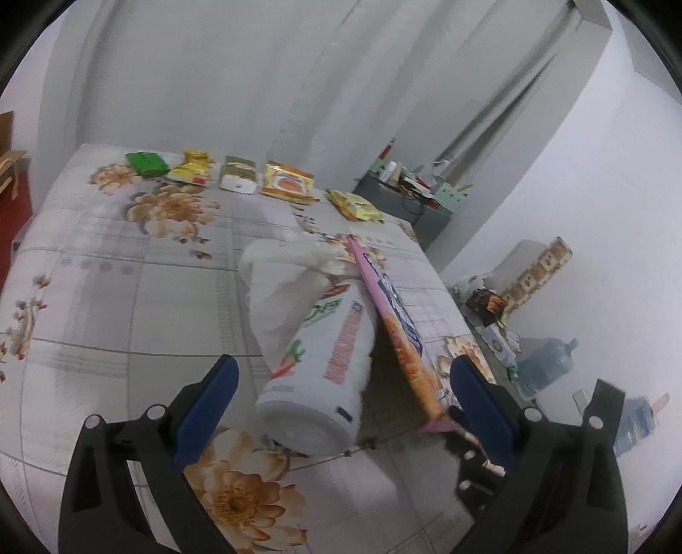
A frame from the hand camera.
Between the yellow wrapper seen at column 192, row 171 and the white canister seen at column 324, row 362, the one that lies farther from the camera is the yellow wrapper.
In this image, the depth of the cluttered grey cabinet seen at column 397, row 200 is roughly 1147 millimetres.
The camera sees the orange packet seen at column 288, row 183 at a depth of 439 millimetres.
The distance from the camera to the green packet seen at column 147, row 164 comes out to 289 millimetres.
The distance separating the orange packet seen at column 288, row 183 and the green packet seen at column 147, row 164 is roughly 254 millimetres.
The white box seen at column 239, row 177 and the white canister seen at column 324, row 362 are 341 millimetres apart.
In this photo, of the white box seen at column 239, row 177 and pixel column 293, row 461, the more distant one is the white box seen at column 239, row 177.
